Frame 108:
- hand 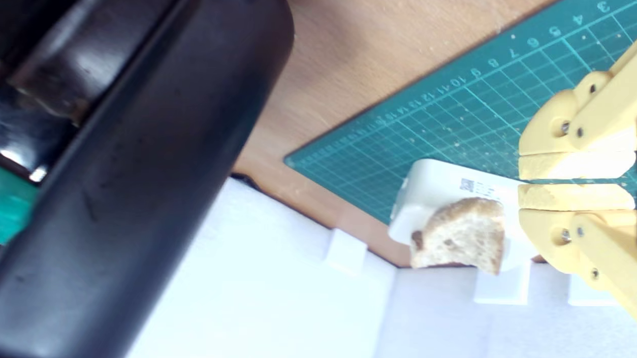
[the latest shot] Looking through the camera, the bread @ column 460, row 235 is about 343 millimetres away.
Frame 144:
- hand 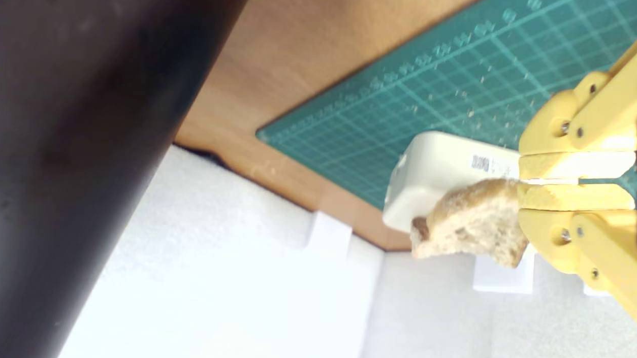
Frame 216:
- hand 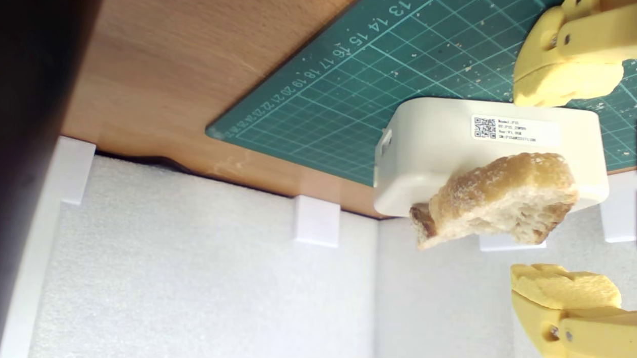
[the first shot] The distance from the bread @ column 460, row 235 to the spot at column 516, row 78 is 140 millimetres.
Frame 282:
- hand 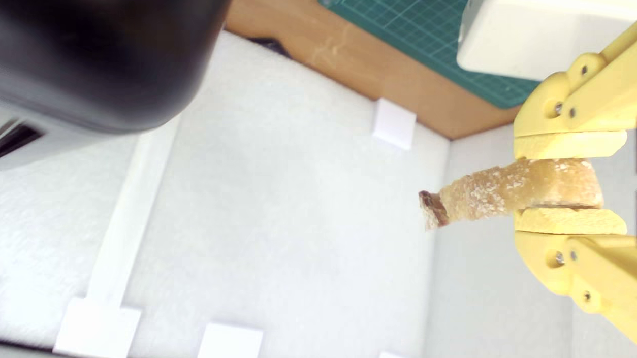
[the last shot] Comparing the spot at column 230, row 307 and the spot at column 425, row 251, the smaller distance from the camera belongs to the spot at column 230, row 307.
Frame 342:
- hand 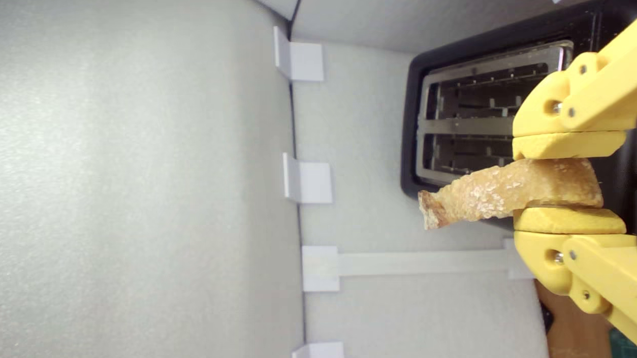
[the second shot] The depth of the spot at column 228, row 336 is 493 millimetres.
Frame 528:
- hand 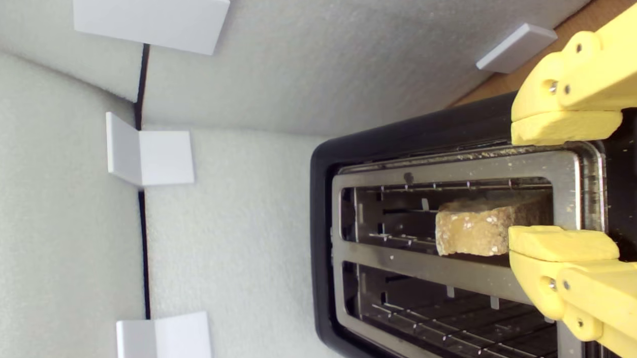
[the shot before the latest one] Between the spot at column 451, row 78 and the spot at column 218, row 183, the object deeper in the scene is the spot at column 451, row 78.
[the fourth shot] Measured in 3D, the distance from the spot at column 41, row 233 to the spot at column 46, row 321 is 93 millimetres.
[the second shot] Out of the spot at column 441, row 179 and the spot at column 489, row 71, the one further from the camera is the spot at column 441, row 179.
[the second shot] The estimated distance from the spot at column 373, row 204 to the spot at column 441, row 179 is 211 millimetres.
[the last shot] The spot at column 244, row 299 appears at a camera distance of 460 millimetres.
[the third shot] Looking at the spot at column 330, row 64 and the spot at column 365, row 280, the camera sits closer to the spot at column 330, row 64.
